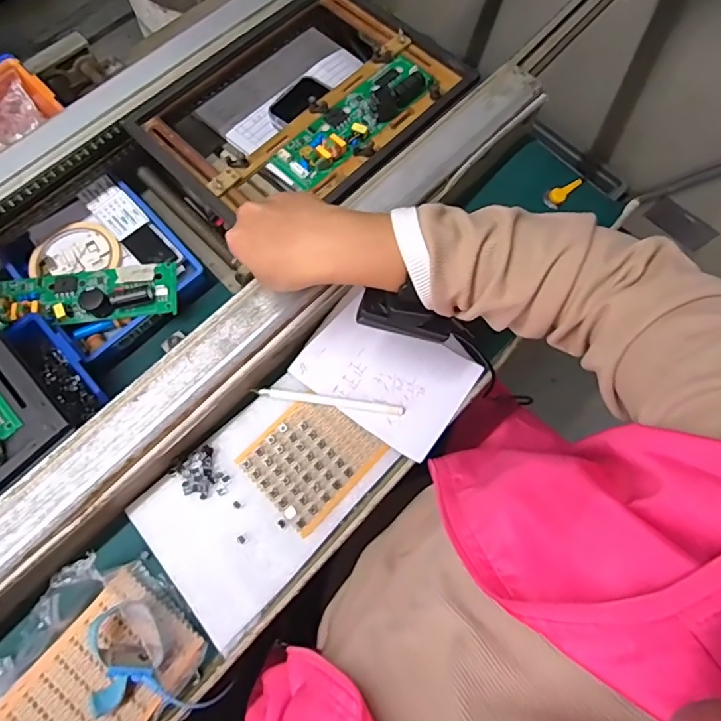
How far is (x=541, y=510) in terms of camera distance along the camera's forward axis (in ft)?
0.935

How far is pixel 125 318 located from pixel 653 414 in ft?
1.519

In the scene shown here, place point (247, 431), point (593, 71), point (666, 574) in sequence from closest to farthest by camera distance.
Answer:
point (666, 574)
point (247, 431)
point (593, 71)

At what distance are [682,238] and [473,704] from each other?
121.4 cm

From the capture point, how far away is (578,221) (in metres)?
0.338

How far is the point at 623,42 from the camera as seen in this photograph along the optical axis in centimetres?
87.2

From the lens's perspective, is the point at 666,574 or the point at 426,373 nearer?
the point at 666,574

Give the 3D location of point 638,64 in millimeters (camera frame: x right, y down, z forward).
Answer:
(516, -554, 897)

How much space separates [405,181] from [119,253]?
0.319 metres

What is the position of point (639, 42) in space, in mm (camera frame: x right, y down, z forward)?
(500, -573, 860)

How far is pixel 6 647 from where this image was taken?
41.0cm

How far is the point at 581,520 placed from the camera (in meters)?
0.261

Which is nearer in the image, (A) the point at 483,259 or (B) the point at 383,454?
(A) the point at 483,259

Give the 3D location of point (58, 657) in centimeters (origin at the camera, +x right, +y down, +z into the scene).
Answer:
(-22.9, 22.1, 40.2)

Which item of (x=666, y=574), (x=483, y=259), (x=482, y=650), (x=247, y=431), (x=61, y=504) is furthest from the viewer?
(x=247, y=431)

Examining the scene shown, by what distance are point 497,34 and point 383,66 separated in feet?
2.448

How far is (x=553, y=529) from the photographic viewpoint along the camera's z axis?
0.271 meters

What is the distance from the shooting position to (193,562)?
1.385 ft

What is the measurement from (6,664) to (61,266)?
36.0 cm

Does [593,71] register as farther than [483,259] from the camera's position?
Yes

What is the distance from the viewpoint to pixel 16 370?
410mm

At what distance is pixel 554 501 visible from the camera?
0.282 metres

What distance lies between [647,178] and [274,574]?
1114 millimetres
